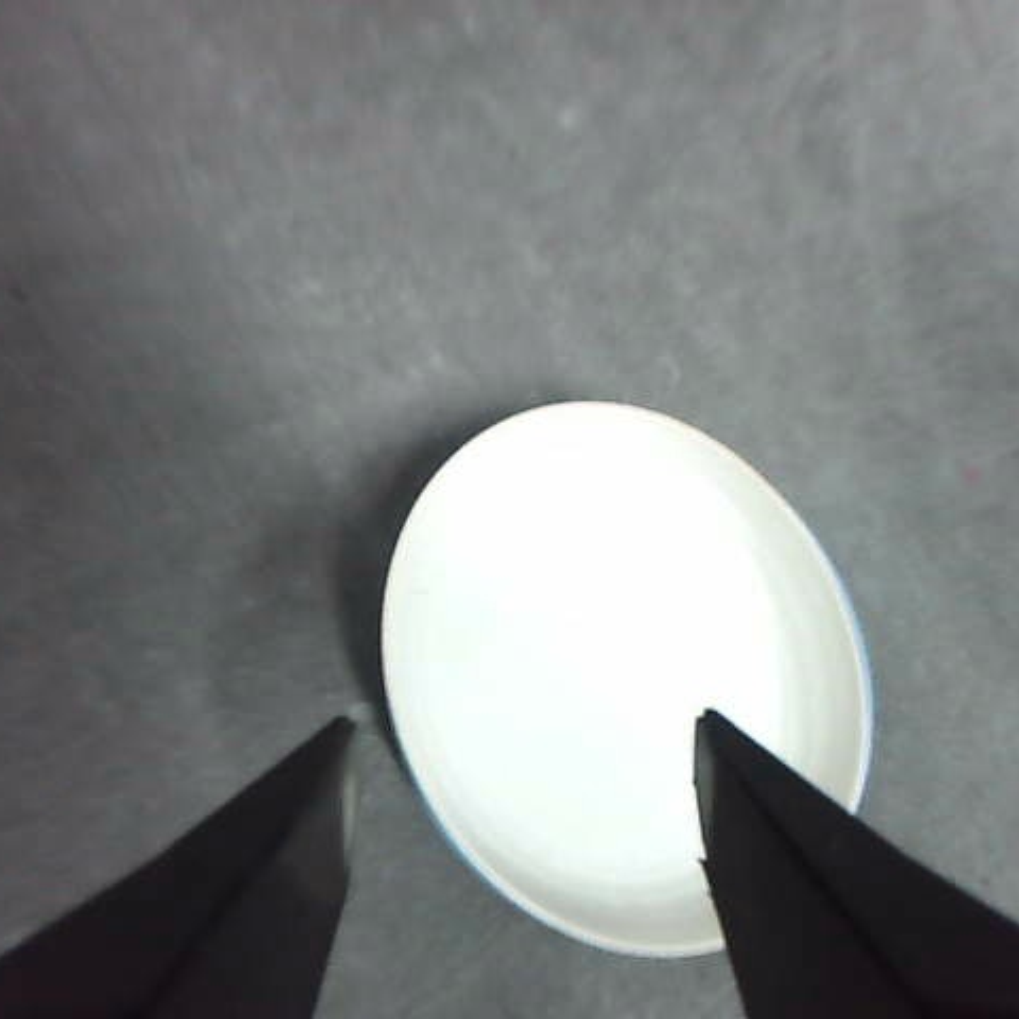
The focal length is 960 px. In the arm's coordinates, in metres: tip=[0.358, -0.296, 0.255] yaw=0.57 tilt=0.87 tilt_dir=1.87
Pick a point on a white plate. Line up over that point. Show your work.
White plate: at (601, 578)
Where the gripper would land: (327, 901)
Gap right in the picture ≈ 0.099 m
Gap up in the picture ≈ 0.123 m
Picture right, in the arm's axes = (cos(yaw), sin(yaw)) = (cos(0.57), sin(0.57)) = (0.842, 0.540)
Picture up, in the arm's axes = (-sin(yaw), cos(yaw)) = (-0.540, 0.842)
Move = gap right × picture right + gap up × picture up = 0.099 × (0.842, 0.540) + 0.123 × (-0.540, 0.842) = (0.017, 0.157) m
New position = tip + move = (0.358, -0.296) + (0.017, 0.157) = (0.375, -0.139) m
Length of the move = √(0.017² + 0.157²) = 0.158 m
Lined up already (within 0.02 m)? 0.158 ≥ 0.02, so no
